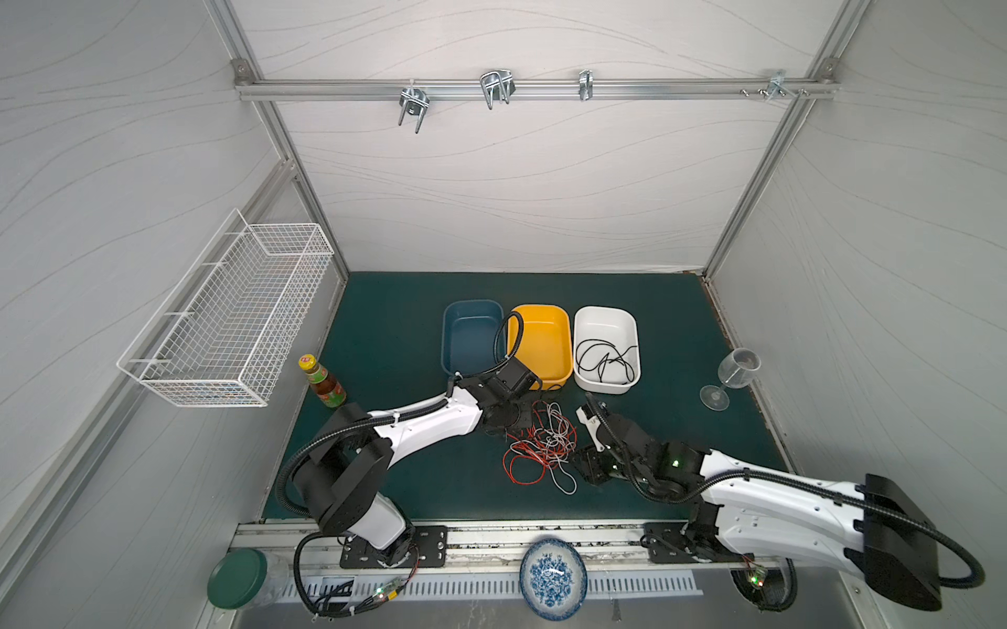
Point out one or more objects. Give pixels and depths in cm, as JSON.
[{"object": "black cable", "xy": [624, 362], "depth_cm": 101.8}, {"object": "metal crossbar rail", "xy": [401, 90], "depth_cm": 78.7}, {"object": "white wire basket", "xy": [219, 337], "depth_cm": 68.5}, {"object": "blue white patterned plate", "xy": [554, 575], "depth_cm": 71.2}, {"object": "white plastic bin", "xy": [607, 360], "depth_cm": 100.5}, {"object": "sauce bottle yellow cap", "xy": [331, 393], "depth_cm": 88.7}]
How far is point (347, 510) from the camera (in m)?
0.426
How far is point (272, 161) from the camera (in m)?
0.908
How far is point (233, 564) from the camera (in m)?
0.636
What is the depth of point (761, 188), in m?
1.009
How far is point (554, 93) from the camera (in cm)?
80.9
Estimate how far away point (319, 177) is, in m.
0.997
